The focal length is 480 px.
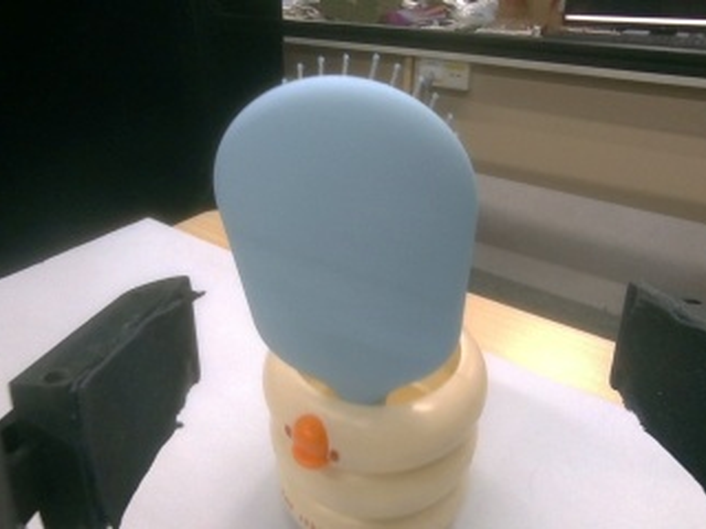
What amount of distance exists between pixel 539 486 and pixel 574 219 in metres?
2.045

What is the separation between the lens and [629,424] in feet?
0.994

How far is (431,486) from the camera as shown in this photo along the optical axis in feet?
0.675

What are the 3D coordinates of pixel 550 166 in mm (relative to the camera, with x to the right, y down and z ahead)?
(618, -307, 1490)

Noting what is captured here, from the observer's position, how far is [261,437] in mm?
294

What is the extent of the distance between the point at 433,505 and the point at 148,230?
1.420 ft

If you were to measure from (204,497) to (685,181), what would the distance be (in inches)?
58.42

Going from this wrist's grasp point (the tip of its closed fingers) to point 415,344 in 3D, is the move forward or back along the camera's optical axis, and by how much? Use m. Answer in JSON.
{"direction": "forward", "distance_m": 0.045}

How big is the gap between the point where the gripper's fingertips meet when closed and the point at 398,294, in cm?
3.0

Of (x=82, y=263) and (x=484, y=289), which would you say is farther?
(x=484, y=289)

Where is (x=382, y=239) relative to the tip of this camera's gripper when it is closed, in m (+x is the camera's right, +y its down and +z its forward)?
(-0.002, -0.013, 0.017)

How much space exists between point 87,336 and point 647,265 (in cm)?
204.6

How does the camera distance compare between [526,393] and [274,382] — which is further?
[526,393]

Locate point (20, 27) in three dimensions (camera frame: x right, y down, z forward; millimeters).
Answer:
(-734, -525, 1062)

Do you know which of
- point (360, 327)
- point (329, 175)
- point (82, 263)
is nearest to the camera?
point (329, 175)

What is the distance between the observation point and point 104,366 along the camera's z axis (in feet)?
0.211

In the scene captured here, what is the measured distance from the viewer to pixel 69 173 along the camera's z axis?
1.248m

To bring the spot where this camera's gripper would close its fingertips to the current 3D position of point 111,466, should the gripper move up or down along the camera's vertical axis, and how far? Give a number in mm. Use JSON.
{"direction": "down", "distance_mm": 21}

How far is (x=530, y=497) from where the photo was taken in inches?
10.25

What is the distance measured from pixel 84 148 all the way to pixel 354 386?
1.340m

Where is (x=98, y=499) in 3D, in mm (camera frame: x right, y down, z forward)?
(-33, 30, 62)

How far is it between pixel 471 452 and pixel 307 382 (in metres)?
0.086

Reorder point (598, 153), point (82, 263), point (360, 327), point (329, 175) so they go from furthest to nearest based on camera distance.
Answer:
1. point (598, 153)
2. point (82, 263)
3. point (360, 327)
4. point (329, 175)

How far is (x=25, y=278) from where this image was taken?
0.450 metres

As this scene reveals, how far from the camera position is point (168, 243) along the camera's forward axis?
1.651ft

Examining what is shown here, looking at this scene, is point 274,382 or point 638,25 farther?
point 638,25

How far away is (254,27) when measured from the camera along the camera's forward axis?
50.24 inches
